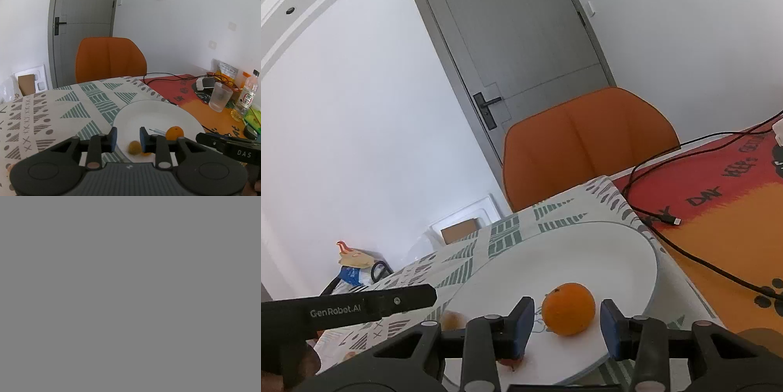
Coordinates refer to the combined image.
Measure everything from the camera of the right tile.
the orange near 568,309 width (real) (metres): 0.043
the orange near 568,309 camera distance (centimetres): 21.3
